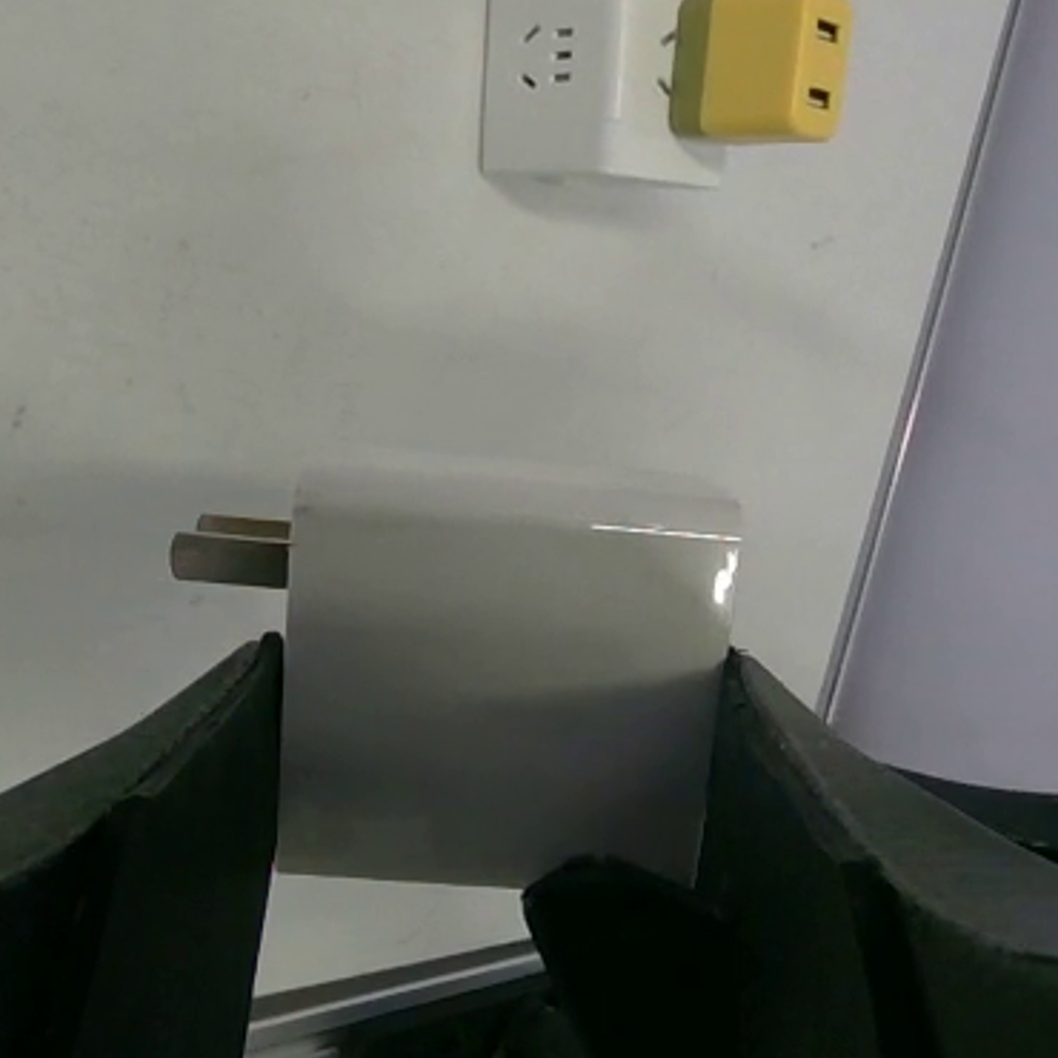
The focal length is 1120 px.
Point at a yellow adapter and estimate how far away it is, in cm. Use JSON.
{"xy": [762, 52], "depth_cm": 31.4}
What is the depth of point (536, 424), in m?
0.416
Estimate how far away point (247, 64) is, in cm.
30.3
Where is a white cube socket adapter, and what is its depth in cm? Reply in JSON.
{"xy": [507, 633], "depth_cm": 13.9}
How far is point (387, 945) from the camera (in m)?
0.424
